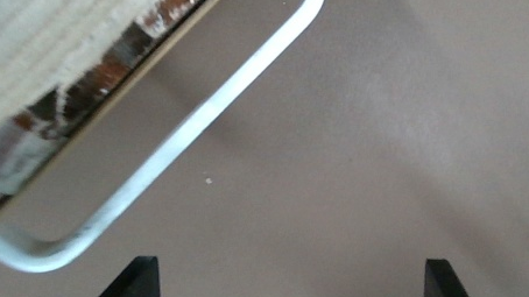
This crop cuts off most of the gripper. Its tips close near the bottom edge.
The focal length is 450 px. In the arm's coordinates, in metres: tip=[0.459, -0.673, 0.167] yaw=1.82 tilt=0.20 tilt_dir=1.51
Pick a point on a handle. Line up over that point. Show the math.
Handle: pixel (7, 244)
Going straight down, the gripper lands at: (261, 162)
Gap right in the picture ≈ -0.100 m
Gap up in the picture ≈ 0.017 m (as if seen from straight overhead; perspective puts the point's pixel below the landing spot)
Picture right, in the arm's axes = (cos(yaw), sin(yaw)) = (cos(1.82), sin(1.82)) = (-0.247, 0.969)
Picture up, in the arm's axes = (-sin(yaw), cos(yaw)) = (-0.969, -0.247)
Move = gap right * picture right + gap up * picture up = -0.100 * (-0.247, 0.969) + 0.017 * (-0.969, -0.247) = (0.008, -0.101) m
Target = tip + move = (0.459, -0.673) + (0.008, -0.101) = (0.467, -0.774) m
Length of the move = sqrt(0.008^2 + (-0.101)^2) = 0.101 m
Lined up before moving (within 0.02 m)? 0.101 >= 0.02, so no
